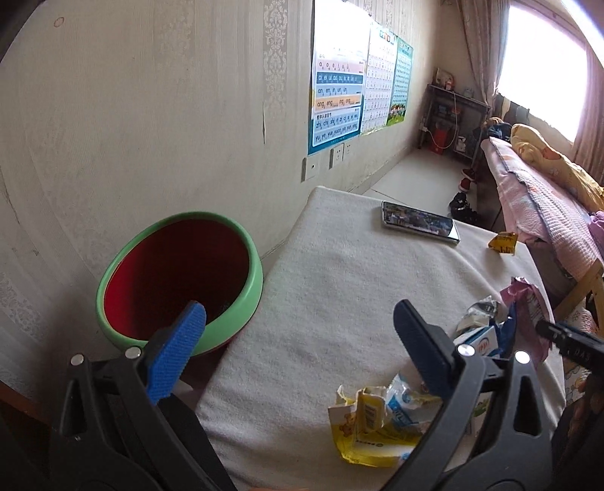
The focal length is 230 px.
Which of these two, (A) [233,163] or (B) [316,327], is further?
(A) [233,163]

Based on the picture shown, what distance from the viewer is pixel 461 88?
1731 mm

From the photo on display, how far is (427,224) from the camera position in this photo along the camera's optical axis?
0.384 meters

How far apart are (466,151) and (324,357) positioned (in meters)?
2.633

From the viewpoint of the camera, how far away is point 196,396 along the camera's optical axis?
188 mm

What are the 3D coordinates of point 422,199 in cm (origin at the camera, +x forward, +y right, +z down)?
(135.7, 80.0, -24.9)

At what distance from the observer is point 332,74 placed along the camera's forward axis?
2.085 feet

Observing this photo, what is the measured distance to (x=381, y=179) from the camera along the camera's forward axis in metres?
1.495

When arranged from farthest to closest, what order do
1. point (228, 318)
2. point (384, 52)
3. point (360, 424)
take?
1. point (384, 52)
2. point (228, 318)
3. point (360, 424)

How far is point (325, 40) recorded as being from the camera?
525mm

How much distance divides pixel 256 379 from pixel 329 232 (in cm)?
24.4

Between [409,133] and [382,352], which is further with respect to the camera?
[409,133]

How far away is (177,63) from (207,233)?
326 mm

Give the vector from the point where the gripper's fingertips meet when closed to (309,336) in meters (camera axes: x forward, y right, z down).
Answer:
(0.109, 0.010, 0.074)

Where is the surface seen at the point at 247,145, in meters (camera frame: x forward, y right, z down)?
(0.534, -0.131, -0.227)

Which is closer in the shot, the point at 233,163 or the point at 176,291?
the point at 176,291

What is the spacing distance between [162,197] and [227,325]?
1.095 feet

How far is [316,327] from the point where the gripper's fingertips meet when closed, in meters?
0.136

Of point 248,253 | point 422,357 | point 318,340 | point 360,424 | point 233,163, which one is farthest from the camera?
point 233,163

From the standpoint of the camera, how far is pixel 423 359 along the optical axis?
0.237 ft

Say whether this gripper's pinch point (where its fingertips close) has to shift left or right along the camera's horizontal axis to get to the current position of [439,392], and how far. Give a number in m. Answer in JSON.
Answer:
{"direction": "right", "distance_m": 0.049}

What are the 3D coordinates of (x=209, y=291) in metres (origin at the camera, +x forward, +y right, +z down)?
(0.420, -0.179, 0.105)

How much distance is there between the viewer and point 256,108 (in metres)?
0.494

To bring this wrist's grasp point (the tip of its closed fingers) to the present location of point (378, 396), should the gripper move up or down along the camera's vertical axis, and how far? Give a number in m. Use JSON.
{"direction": "down", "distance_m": 0.089}

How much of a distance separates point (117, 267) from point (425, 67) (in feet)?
7.880

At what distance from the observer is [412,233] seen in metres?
0.376

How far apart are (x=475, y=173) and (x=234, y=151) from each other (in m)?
2.245
